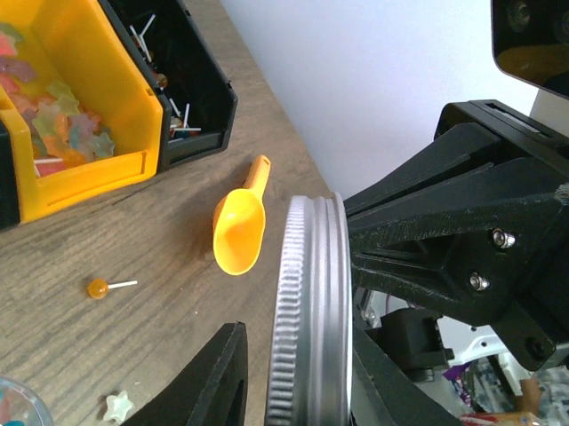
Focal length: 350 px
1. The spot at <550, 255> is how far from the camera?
Its depth is about 11.2cm.
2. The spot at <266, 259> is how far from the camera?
Its depth is about 46.0cm.
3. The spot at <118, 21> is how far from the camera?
Its depth is about 29.0cm.
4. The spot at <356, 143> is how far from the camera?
Its depth is about 68.4cm.
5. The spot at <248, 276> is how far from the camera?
Its depth is about 42.0cm.
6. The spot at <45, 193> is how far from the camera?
Its depth is about 23.1cm.
